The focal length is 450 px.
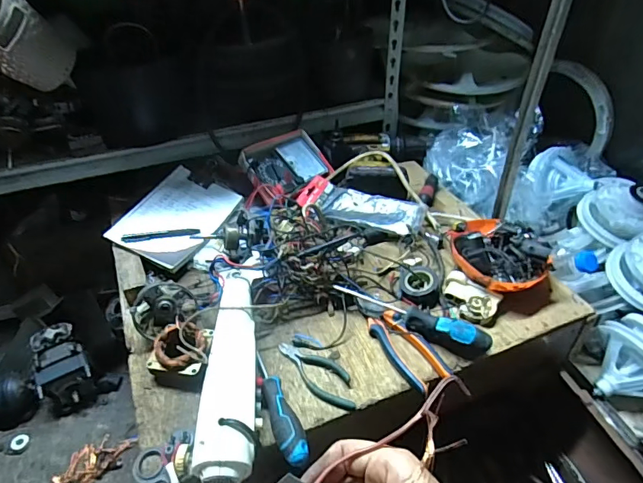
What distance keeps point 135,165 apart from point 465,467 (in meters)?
0.829

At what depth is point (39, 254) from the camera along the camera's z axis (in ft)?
3.167

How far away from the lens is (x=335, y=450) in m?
0.304

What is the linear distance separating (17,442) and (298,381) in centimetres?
66.9

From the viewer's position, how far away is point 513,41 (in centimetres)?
108.2

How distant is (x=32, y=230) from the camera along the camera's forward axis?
951mm

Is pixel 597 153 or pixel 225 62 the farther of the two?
pixel 597 153

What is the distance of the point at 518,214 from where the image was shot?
36.36 inches

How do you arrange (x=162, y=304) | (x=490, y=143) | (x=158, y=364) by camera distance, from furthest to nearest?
(x=490, y=143) → (x=162, y=304) → (x=158, y=364)

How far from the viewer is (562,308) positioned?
26.79 inches

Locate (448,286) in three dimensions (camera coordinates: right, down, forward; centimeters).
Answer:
(19.2, 6.8, 69.8)

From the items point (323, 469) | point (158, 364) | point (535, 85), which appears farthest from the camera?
point (535, 85)

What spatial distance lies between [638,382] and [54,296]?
1.150 m

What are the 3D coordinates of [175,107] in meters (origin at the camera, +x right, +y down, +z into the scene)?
(-0.353, -0.322, 1.058)

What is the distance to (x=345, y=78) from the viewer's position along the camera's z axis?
1.004 m

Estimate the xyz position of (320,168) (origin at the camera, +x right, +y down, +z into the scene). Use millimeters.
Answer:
(-3, -147, 910)

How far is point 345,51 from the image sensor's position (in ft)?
3.196

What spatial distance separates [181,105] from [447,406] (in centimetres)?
86.9

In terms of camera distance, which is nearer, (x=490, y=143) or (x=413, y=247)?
(x=413, y=247)

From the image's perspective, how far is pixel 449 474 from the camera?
72.2 centimetres

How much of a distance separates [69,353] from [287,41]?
781 millimetres

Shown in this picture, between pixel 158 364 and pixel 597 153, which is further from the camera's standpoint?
pixel 597 153

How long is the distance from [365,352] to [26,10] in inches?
27.21
